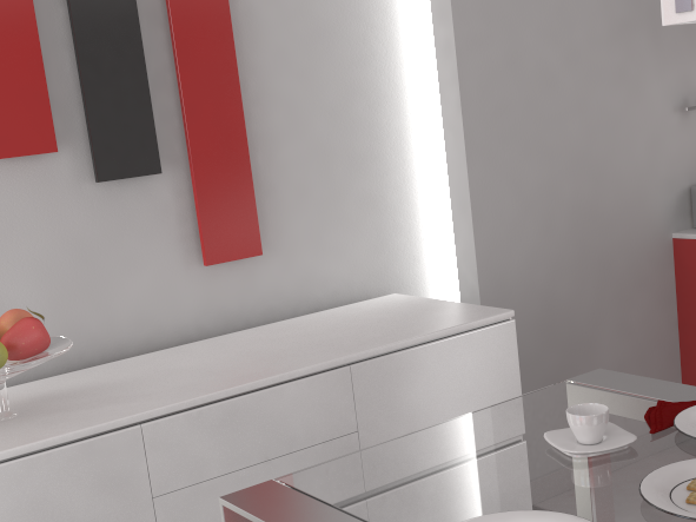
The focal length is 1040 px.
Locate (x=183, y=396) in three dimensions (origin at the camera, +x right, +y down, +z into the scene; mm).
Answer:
(-406, 334, 2578)

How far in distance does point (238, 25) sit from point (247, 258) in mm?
736

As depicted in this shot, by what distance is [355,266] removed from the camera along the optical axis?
361cm

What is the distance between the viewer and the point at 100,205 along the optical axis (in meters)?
3.10

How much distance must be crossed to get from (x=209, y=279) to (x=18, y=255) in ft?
1.97

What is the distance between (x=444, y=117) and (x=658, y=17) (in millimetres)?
1085

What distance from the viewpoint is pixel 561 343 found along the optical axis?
12.8ft

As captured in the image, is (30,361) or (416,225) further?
(416,225)

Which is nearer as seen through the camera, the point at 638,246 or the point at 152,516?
the point at 152,516

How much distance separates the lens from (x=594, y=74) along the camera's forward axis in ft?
12.8

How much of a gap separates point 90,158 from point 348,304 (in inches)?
40.3

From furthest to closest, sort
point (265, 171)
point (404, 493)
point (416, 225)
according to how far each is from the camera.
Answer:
1. point (416, 225)
2. point (265, 171)
3. point (404, 493)

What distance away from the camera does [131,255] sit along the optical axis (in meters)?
3.16

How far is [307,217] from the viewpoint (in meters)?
3.50

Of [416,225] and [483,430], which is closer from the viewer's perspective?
[483,430]

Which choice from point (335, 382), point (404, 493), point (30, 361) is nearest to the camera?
point (404, 493)

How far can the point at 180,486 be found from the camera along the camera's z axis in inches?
100

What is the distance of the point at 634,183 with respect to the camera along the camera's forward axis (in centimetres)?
406

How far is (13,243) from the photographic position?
2965mm

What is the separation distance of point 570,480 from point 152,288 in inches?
79.4

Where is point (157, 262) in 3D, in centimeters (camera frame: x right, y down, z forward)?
(-58, 0, 321)

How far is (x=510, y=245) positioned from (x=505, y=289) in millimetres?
157

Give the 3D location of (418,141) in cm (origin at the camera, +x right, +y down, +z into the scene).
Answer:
(25, -42, 374)
